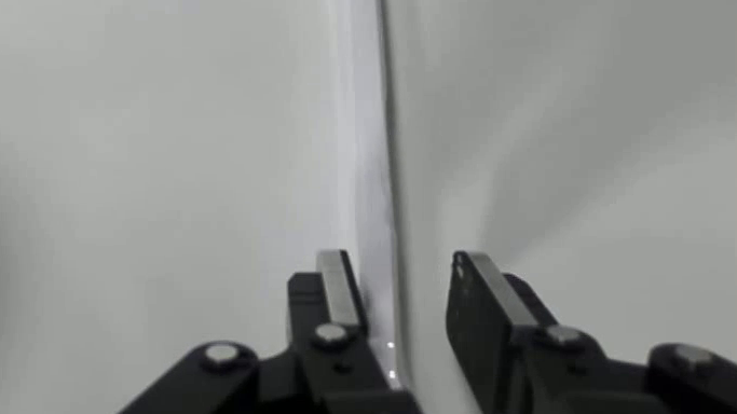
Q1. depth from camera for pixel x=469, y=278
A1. 159 millimeters

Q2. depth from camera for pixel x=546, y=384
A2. 116 millimeters

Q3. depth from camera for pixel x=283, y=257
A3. 183 millimeters

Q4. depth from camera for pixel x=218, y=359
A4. 114 millimeters

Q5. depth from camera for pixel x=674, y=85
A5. 179 millimeters

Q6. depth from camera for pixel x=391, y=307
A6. 180 millimeters

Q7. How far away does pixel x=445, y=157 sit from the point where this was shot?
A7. 180 millimeters

